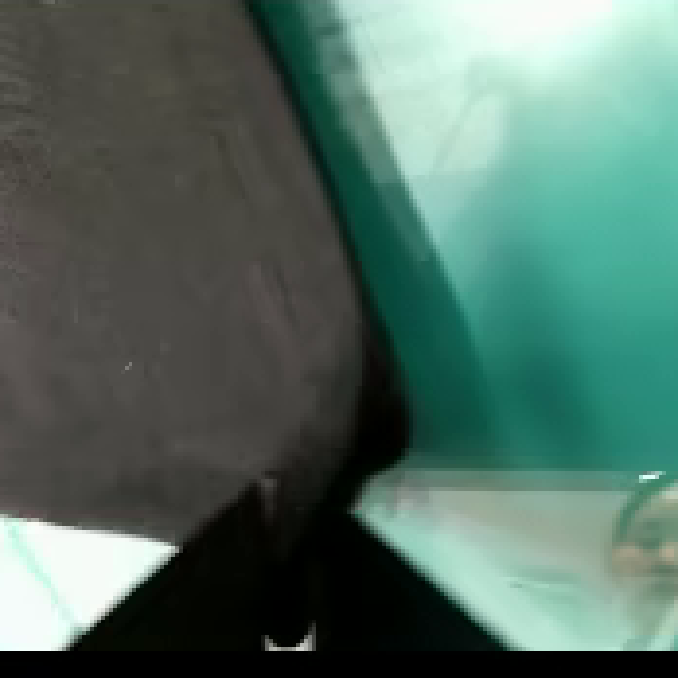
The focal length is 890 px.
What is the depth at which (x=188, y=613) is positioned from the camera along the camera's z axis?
4.27 inches

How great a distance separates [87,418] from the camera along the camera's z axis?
141 millimetres

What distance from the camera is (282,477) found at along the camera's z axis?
0.458 ft

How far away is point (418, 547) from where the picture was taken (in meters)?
0.145
